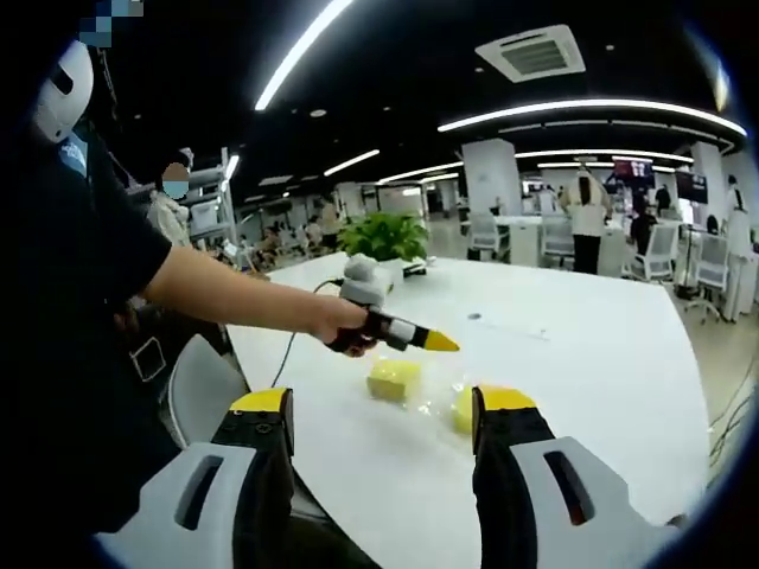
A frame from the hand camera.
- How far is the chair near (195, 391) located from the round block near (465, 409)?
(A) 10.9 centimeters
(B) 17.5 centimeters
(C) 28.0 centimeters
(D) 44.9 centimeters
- D
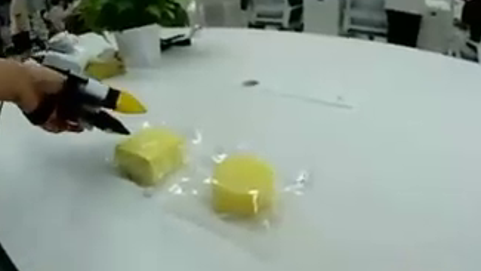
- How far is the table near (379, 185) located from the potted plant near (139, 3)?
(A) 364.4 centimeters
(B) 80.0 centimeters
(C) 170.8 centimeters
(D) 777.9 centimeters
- B
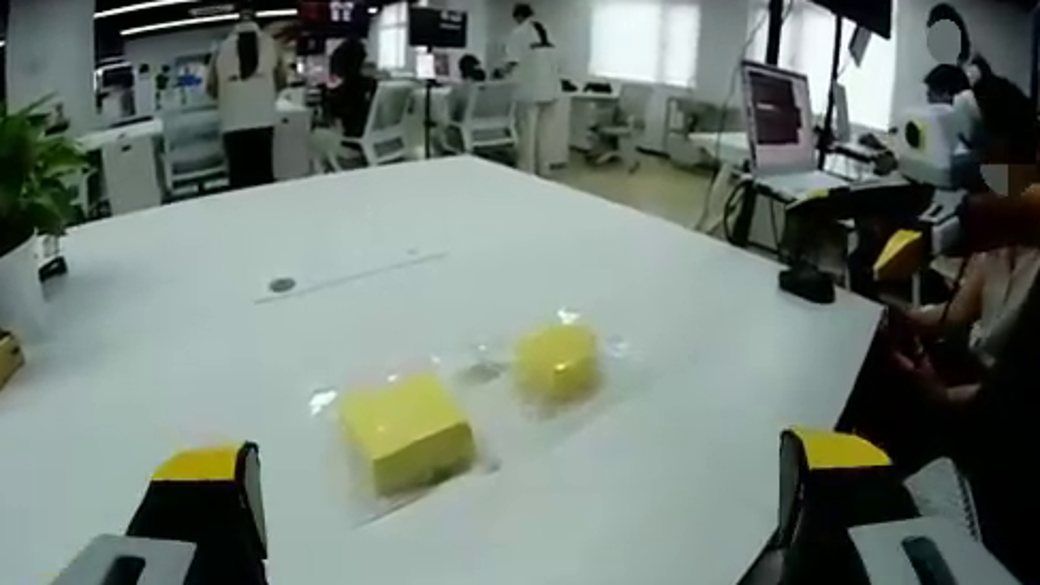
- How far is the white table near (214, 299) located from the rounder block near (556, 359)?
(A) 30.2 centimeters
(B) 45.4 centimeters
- B
